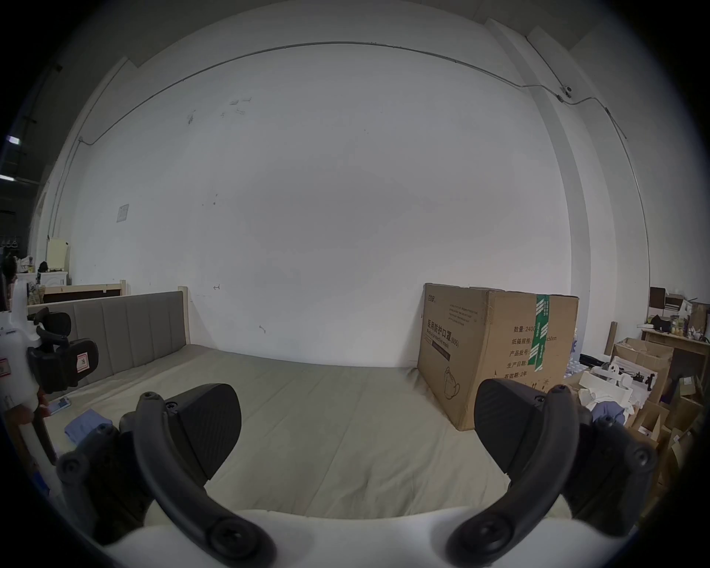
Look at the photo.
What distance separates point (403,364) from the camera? 116.0 centimeters
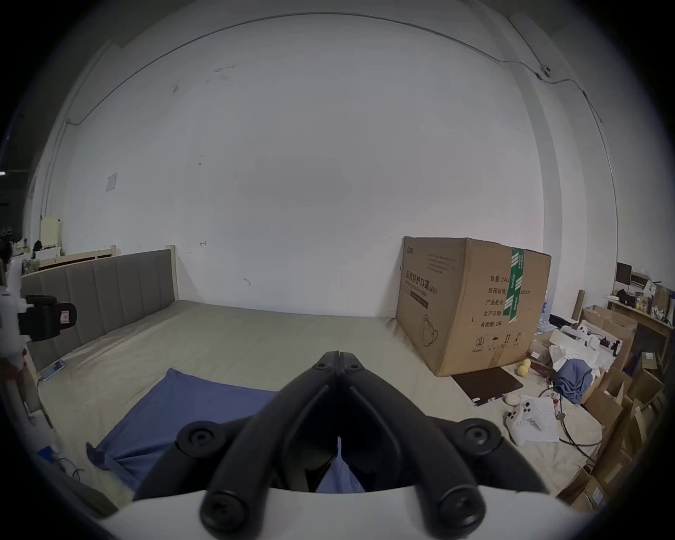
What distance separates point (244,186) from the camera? 105.4 centimeters
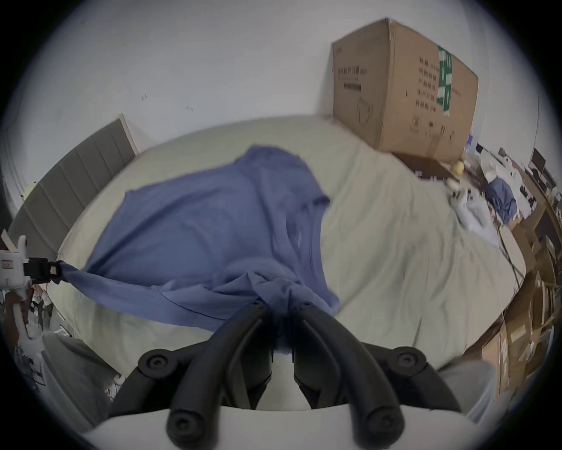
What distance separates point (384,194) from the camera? 32.3 centimeters
